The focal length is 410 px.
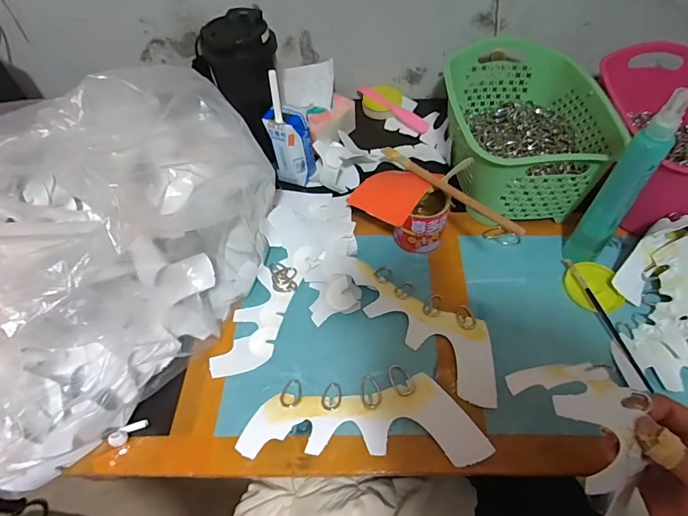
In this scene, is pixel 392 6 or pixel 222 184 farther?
pixel 392 6

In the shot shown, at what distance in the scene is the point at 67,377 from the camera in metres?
0.41

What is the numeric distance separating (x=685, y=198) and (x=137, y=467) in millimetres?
639

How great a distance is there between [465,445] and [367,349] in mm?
134

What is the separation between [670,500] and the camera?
0.26m

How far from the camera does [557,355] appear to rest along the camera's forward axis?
412mm

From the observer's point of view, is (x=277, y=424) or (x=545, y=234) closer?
(x=277, y=424)

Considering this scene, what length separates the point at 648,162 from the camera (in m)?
0.36

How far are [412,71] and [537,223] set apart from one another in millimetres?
347

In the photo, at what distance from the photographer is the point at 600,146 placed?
1.624ft

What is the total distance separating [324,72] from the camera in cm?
61.8

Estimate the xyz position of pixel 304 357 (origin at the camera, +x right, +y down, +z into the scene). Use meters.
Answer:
(-0.041, 0.106, 0.436)

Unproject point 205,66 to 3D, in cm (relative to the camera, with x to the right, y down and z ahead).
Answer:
(-16.9, -23.6, 51.6)

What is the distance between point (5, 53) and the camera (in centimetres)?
70.5

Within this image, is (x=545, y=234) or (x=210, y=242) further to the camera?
(x=545, y=234)

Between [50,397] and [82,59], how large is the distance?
592 millimetres

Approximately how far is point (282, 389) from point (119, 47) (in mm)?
629

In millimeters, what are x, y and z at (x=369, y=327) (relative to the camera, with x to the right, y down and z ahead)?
(30, 78, 451)

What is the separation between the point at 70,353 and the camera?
41.5 cm

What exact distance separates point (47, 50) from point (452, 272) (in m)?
0.74

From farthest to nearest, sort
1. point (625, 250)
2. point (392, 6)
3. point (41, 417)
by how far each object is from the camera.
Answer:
point (392, 6) → point (625, 250) → point (41, 417)

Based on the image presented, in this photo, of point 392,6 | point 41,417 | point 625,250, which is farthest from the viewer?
point 392,6

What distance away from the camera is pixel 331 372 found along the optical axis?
0.42 m
